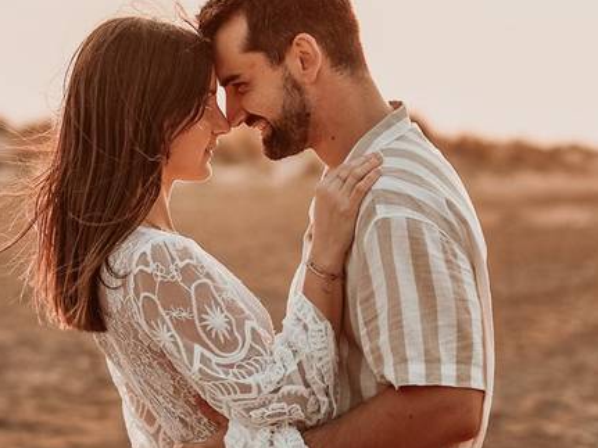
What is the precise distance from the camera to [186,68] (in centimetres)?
336

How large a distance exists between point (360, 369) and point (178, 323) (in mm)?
423

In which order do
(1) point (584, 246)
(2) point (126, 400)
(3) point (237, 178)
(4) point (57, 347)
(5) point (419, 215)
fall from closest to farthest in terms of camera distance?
(5) point (419, 215)
(2) point (126, 400)
(4) point (57, 347)
(1) point (584, 246)
(3) point (237, 178)

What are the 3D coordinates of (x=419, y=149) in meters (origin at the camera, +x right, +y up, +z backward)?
(0.27, 0.16, -3.22)

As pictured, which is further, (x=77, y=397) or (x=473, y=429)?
(x=77, y=397)

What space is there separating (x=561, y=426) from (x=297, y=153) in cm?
839

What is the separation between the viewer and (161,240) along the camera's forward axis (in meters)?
3.25

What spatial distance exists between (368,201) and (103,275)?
65 cm

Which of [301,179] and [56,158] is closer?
[56,158]

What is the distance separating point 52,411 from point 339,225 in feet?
29.0

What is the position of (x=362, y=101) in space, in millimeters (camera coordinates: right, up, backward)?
(148, 283, -3397)

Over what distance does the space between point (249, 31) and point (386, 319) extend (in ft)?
2.52

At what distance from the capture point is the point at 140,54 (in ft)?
11.0

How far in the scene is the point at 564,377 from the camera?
13.6m

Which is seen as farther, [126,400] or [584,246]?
[584,246]

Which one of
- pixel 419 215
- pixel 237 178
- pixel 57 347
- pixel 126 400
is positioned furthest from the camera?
pixel 237 178

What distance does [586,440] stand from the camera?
35.6ft

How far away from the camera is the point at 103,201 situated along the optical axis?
3.34 meters

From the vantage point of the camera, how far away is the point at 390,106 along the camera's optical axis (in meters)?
3.44

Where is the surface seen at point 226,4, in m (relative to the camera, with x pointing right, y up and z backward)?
(-0.17, 0.51, -3.39)

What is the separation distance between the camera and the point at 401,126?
10.9 ft

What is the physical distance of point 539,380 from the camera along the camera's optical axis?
13538 mm

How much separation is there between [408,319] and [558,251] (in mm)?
24555
